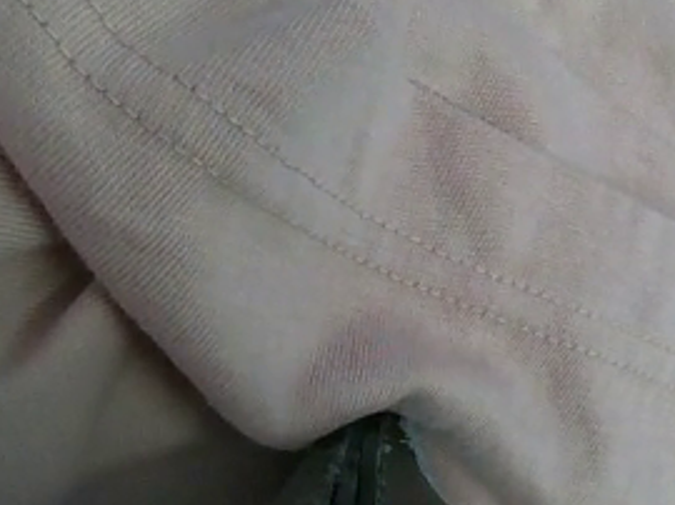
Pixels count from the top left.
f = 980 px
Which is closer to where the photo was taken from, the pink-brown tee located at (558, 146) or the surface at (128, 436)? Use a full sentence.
Comparing the pink-brown tee located at (558, 146) with the surface at (128, 436), the nearer to the camera is the surface at (128, 436).
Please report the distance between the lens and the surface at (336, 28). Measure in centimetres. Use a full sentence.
From the viewpoint of this photo, the surface at (336, 28) is 11.9 cm away.
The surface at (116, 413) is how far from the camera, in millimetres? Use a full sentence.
In camera coordinates, the surface at (116, 413) has a depth of 120 mm.
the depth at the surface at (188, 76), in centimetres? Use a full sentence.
From where the picture was taken, the surface at (188, 76) is about 10.9 cm away.
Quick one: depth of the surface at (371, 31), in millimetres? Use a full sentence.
Measured from the camera, the surface at (371, 31) is 123 mm away.
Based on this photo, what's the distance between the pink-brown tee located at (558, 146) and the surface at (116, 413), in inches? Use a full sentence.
The actual distance between the pink-brown tee located at (558, 146) and the surface at (116, 413) is close to 3.0 in.
